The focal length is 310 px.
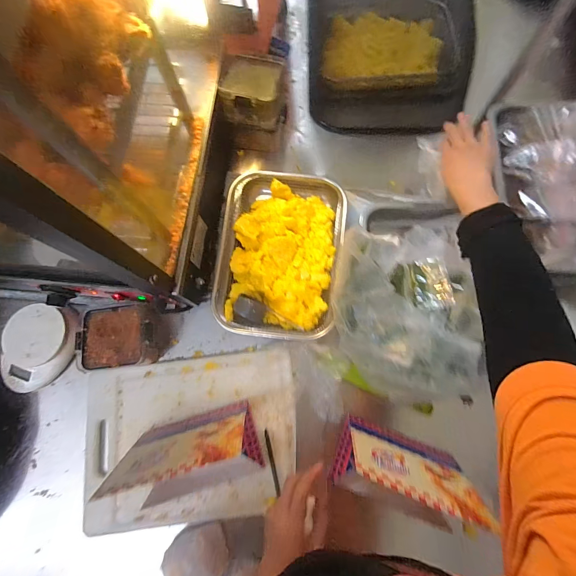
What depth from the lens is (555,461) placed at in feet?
0.687

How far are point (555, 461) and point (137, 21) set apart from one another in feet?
1.709

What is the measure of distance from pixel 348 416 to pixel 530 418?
0.308 m

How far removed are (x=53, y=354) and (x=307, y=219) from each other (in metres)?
0.496

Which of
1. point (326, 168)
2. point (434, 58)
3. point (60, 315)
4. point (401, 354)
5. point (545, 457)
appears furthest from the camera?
point (326, 168)

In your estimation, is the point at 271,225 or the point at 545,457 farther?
the point at 271,225

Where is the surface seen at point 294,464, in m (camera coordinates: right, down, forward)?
(0.010, 0.280, 0.482)

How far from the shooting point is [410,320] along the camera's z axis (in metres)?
0.447

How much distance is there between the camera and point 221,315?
520 mm

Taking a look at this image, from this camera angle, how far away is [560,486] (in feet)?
0.655

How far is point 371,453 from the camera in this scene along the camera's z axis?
1.325ft

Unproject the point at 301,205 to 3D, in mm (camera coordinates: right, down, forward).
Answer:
(26, -152, 563)

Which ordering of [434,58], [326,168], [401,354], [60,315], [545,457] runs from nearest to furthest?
[545,457]
[401,354]
[60,315]
[434,58]
[326,168]

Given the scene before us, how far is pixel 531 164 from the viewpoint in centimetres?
51.1

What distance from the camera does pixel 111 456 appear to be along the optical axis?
0.495m

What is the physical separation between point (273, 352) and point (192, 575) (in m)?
0.322

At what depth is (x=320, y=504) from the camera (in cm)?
38.1

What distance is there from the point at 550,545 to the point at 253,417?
0.391 meters

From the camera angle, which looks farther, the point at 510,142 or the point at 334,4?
the point at 334,4

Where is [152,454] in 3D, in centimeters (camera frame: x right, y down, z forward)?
(-18.2, 22.3, 40.9)

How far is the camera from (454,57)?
0.685 metres

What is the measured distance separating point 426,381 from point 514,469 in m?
0.199

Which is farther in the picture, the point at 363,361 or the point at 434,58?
the point at 434,58
